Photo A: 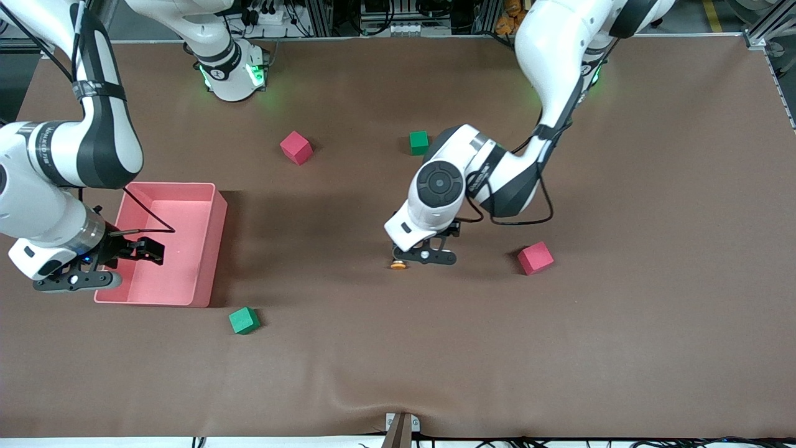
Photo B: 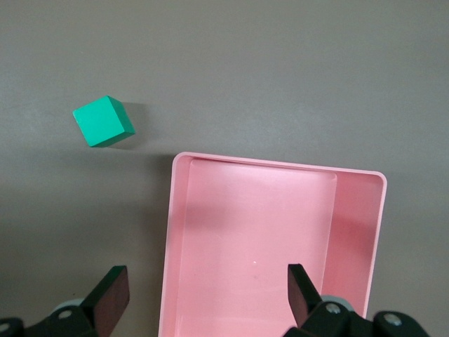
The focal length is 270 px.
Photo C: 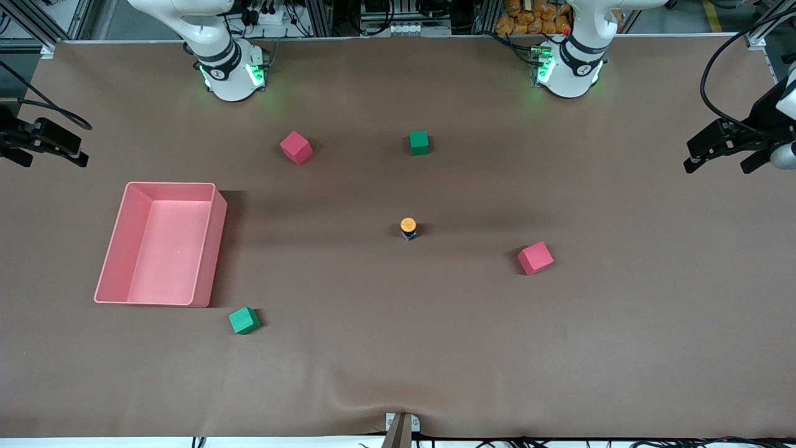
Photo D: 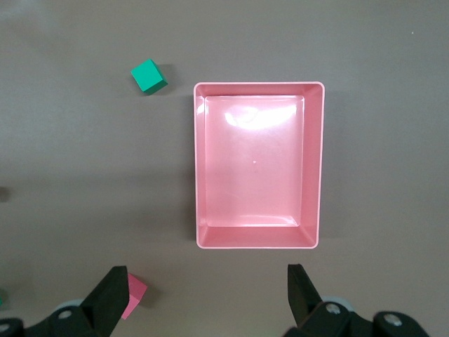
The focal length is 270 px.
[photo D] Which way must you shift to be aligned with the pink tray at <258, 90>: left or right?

Hmm, right.

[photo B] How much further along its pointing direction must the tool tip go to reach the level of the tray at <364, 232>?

The tray at <364, 232> is 162 mm ahead.

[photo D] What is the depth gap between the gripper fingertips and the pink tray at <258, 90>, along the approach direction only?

401 mm.

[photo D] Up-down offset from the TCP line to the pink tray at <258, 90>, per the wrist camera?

That's 173 mm up, gripper frame.

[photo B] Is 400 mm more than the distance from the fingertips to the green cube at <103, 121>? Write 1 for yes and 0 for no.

1

